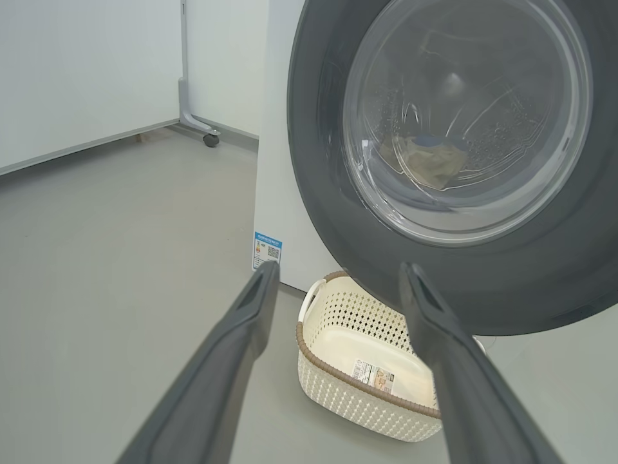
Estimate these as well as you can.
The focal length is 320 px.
Query: Depth of the spot at (122, 378) from the viewer?
A) 323cm
B) 55cm
C) 99cm
D) 179cm
Result: B) 55cm
Query: Which is the more faraway one, the spot at (392, 331) or the spot at (501, 72)?
A) the spot at (392, 331)
B) the spot at (501, 72)
Result: A) the spot at (392, 331)
Query: What's the distance from my viewpoint to the spot at (311, 354)?
A) 45cm
B) 87cm
Result: A) 45cm
Query: Depth check: which is nearer the camera, the spot at (210, 220) or the spot at (501, 42)?
A) the spot at (501, 42)
B) the spot at (210, 220)
Result: A) the spot at (501, 42)
Query: Length of the straight line joining the spot at (122, 378) and the spot at (501, 72)?
A) 75cm
B) 110cm
Result: A) 75cm
Query: i need the depth for the spot at (406, 109)
A) 75cm
B) 47cm
Result: B) 47cm
